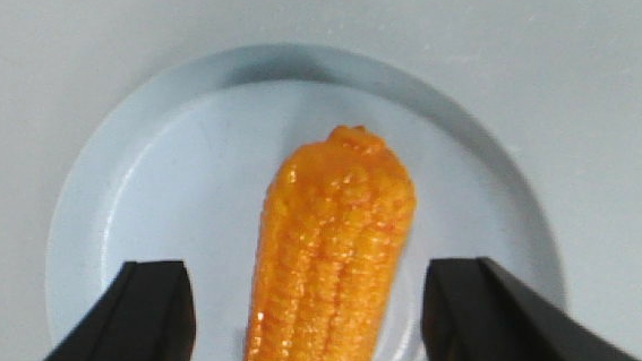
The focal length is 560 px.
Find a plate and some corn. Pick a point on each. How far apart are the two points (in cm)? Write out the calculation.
Plate: pixel (168, 182), depth ≈ 21.6 cm
Corn: pixel (341, 199), depth ≈ 15.1 cm
Offset in the image plane ≈ 6.2 cm
Depth offset = 21.6 - 15.1 = 6.5 cm
Straight-line distance = √(offset in the image plane² + depth offset²) = √(6.2² + 6.5²) = 9.0 cm
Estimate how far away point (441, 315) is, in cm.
10.3
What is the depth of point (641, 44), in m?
0.17
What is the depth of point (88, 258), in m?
0.22
